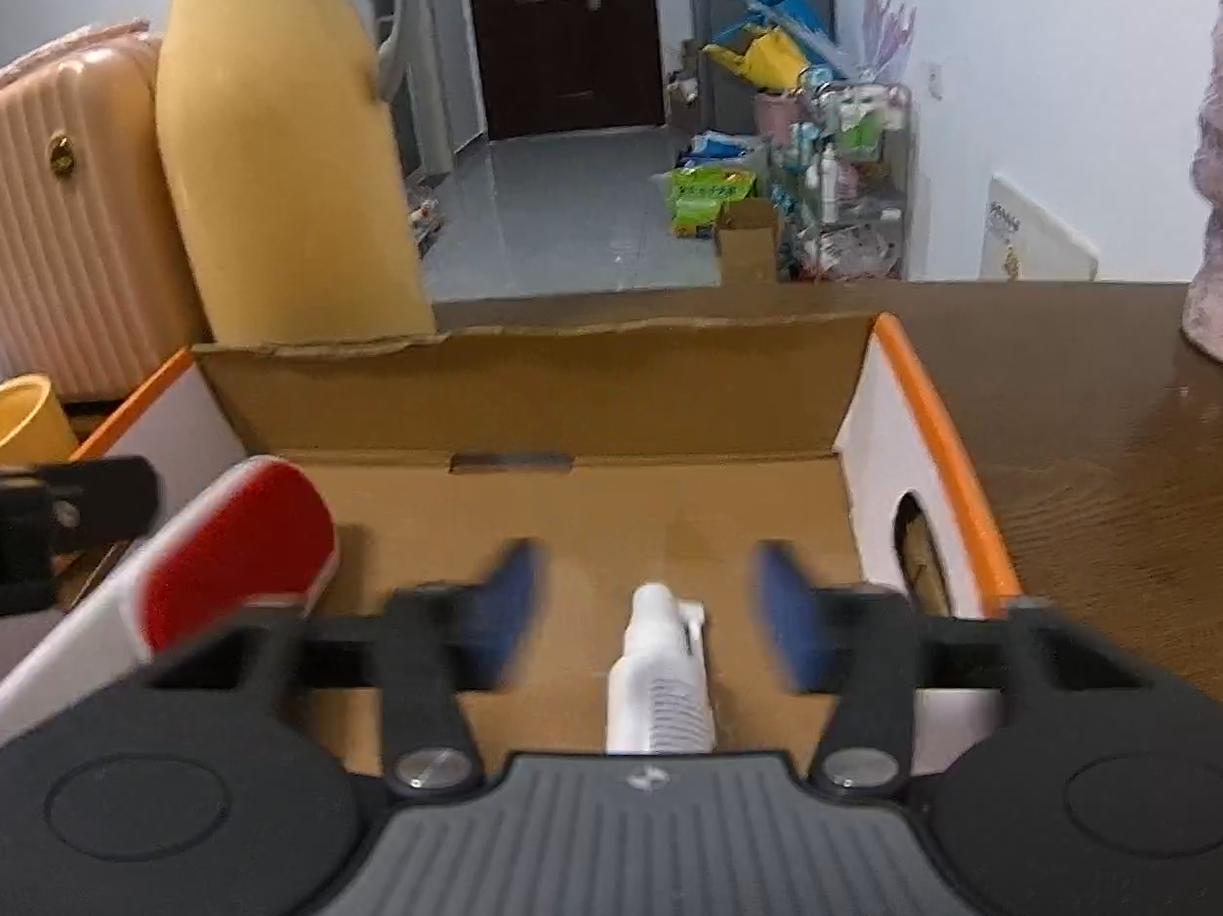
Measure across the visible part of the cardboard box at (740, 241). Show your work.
Physical size ~ 16.9 cm
Edges: (715, 241), (777, 241)
Size in the image = 777 - 715 = 62 px
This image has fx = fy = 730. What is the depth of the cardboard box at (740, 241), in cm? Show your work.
Distance = focal length * physical size / size in the image = 730 * 16.9 / 62 = 199.0 cm
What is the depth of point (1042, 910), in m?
0.04
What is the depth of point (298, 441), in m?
0.33
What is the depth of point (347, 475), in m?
0.32
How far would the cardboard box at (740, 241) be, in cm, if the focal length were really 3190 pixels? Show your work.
Distance = focal length * physical size / size in the image = 3190 * 16.9 / 62 = 869.5 cm
